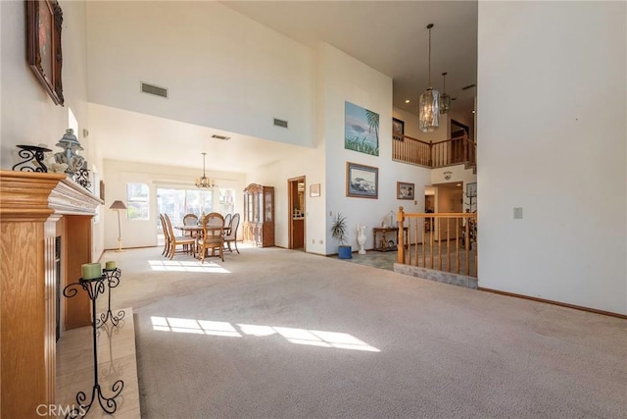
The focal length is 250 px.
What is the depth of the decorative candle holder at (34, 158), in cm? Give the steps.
Edges: (11, 167), (47, 167)
Real size ≈ 19.7 cm
Size in pixels = 47 - 11 = 36 px
Depth = focal length × real size / size in pixels = 250 × 19.7 / 36 = 136.8 cm
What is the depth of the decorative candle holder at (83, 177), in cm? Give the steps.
Edges: (86, 168), (86, 189)
Real size ≈ 21.7 cm
Size in pixels = 189 - 168 = 21 px
Depth = focal length × real size / size in pixels = 250 × 21.7 / 21 = 258.3 cm
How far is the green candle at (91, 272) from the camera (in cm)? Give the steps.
Edges: (81, 271), (102, 271)
Real size ≈ 11.2 cm
Size in pixels = 102 - 81 = 21 px
Depth = focal length × real size / size in pixels = 250 × 11.2 / 21 = 133.3 cm
